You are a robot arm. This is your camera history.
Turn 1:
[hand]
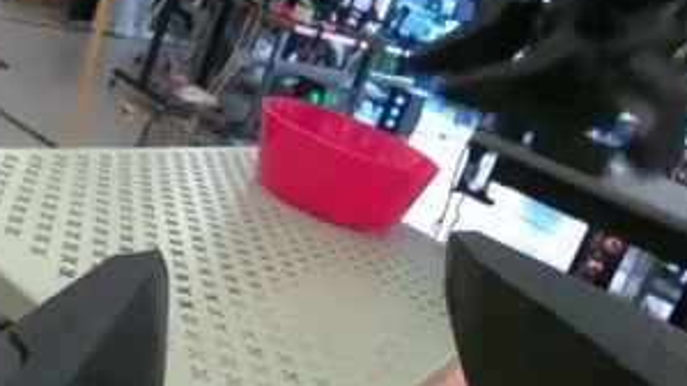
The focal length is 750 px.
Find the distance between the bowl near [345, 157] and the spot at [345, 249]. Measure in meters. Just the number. 0.054
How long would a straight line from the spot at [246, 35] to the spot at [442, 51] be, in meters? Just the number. 4.133
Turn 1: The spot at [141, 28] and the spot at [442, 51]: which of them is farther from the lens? spot at [141, 28]
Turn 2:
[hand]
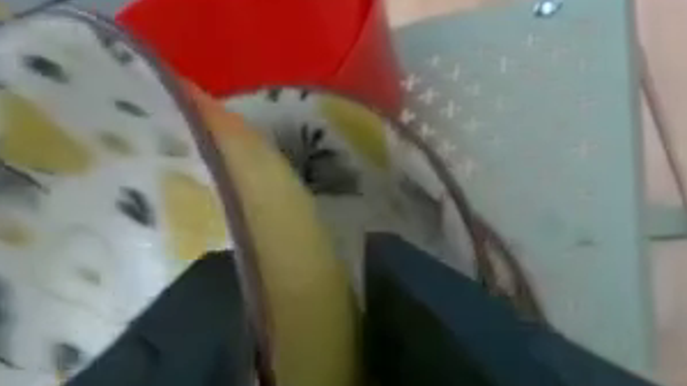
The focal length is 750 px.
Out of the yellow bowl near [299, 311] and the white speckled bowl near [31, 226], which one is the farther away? white speckled bowl
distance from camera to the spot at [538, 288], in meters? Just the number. 0.192
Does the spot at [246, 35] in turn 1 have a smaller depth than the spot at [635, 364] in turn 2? no
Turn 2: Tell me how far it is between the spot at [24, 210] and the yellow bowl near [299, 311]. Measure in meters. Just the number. 0.084
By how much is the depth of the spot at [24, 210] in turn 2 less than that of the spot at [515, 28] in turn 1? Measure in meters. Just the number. 0.299
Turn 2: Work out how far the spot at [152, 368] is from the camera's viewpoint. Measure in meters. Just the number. 0.067
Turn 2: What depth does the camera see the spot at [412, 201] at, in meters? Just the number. 0.126
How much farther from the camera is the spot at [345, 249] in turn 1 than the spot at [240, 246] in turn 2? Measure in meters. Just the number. 0.324
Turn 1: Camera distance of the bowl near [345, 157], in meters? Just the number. 0.427
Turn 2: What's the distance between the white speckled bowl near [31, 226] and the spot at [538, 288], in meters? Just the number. 0.121
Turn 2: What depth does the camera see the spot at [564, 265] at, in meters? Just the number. 0.193
